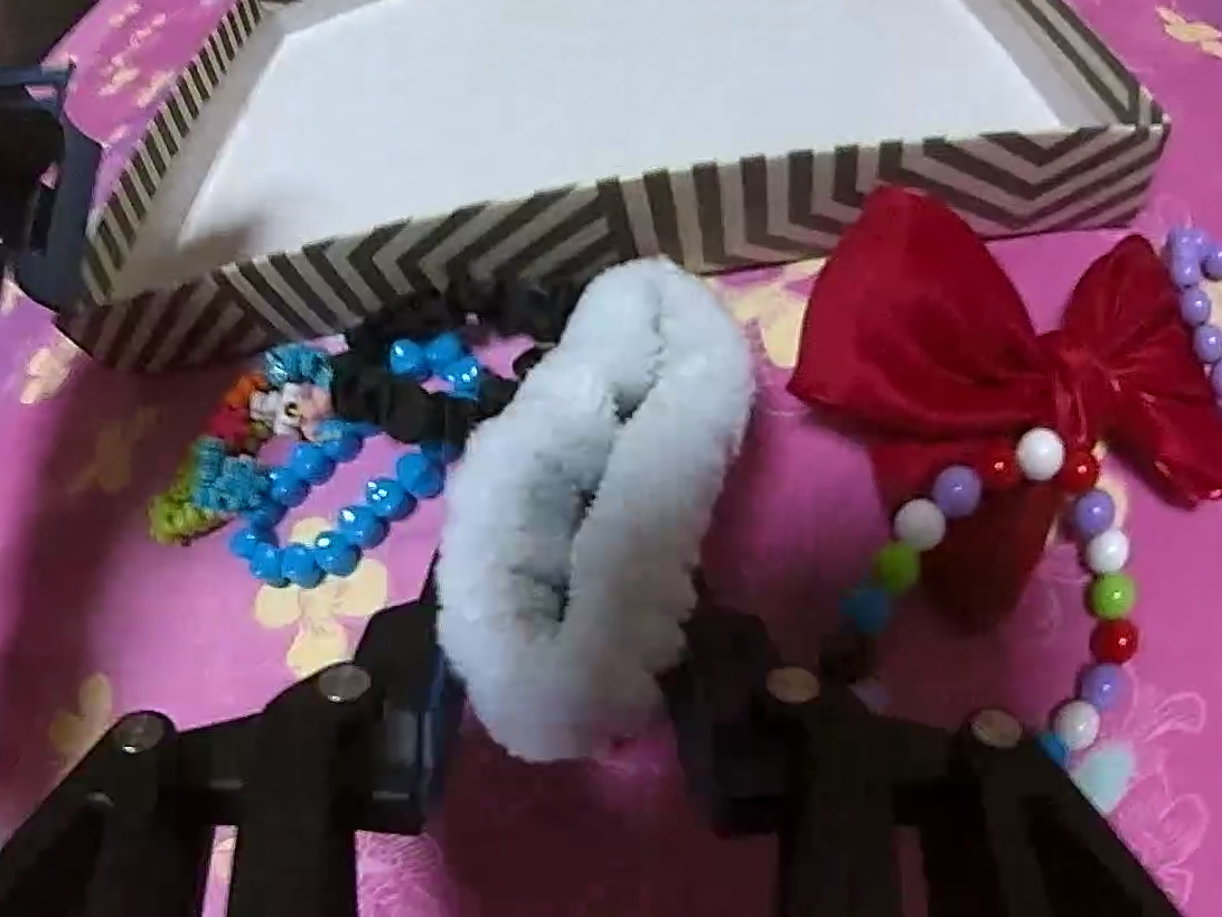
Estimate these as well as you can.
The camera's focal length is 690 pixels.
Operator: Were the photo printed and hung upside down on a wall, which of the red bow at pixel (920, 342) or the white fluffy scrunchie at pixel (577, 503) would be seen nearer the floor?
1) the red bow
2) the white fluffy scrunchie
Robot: 1) the red bow
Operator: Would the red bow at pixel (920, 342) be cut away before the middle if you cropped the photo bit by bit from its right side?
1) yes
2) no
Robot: 1) yes
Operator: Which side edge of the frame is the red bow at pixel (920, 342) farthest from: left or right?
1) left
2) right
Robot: 1) left
